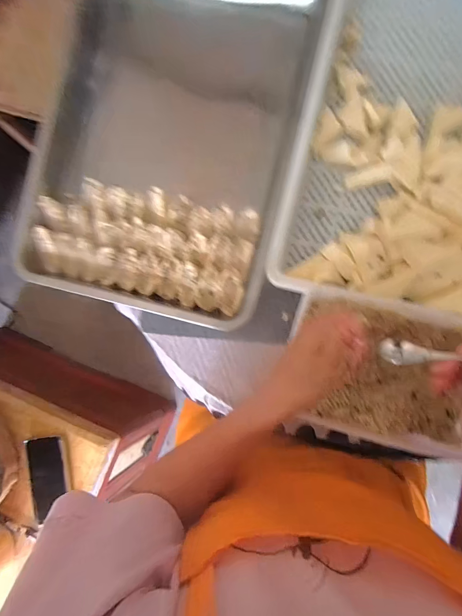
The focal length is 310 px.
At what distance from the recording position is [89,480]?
0.556 metres

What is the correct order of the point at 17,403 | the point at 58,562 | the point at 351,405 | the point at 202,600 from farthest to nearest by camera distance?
the point at 17,403
the point at 351,405
the point at 58,562
the point at 202,600

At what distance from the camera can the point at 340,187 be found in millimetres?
434

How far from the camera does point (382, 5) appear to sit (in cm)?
46.1

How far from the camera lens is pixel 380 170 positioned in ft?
1.341

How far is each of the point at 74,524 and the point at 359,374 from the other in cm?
33.6

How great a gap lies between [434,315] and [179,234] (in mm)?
333

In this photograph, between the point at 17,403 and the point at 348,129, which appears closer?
the point at 348,129

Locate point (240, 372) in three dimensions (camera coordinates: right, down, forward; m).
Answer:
(0.015, 0.099, 0.428)

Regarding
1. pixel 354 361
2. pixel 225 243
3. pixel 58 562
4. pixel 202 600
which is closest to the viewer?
pixel 202 600

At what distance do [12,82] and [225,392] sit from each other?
1.122m

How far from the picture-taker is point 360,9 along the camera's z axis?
0.460 m

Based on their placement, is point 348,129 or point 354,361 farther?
point 348,129

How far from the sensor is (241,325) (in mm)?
395

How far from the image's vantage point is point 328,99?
0.452 meters

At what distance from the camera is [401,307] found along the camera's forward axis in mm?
356

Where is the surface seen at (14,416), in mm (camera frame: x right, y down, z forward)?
(-404, 213, 572)

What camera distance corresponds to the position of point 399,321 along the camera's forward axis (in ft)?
1.158

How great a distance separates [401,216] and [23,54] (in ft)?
3.829

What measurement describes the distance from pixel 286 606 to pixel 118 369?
120.9cm

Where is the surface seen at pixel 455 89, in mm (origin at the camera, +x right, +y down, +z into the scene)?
(307, -287, 443)

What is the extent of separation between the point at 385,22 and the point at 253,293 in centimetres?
41.7

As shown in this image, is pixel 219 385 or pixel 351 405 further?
pixel 219 385
